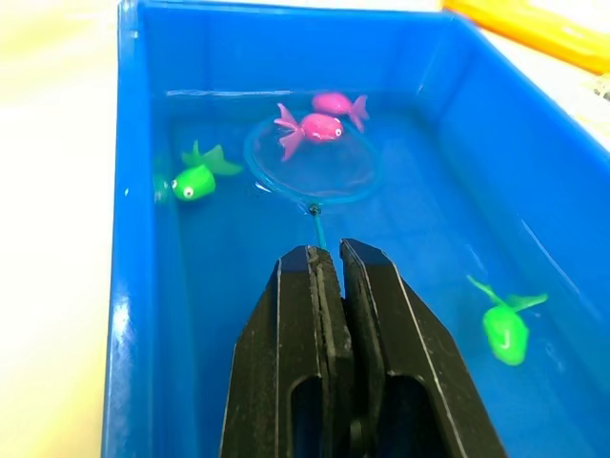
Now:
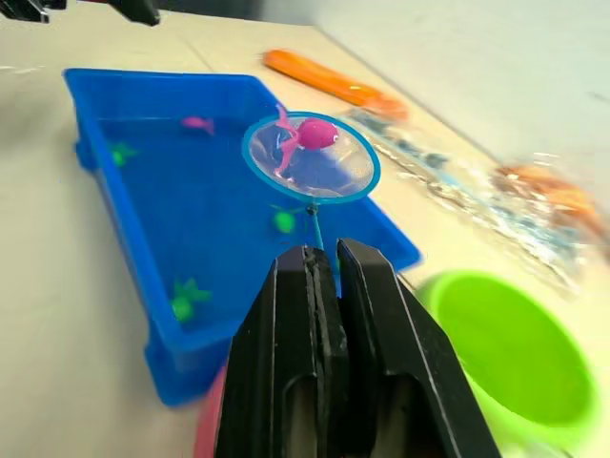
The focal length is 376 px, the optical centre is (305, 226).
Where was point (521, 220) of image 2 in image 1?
out of view
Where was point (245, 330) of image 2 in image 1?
on the gripper
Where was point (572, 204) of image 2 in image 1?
out of view
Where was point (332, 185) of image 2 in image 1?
moved
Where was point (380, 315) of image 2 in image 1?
on the gripper
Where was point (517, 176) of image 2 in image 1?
out of view
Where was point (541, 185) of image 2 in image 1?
out of view
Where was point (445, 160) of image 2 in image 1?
out of view
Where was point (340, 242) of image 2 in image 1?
on the gripper
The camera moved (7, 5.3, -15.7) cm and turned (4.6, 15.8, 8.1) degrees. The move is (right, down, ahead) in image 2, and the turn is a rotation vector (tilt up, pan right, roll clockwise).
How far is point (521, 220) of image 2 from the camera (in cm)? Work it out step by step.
Match in image 1: out of view, so can't triangulate
Depth ≈ 47.9 cm
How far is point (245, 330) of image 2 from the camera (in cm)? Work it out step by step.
Match in image 1: it moves with the camera, so can't triangulate
Depth ≈ 6.6 cm
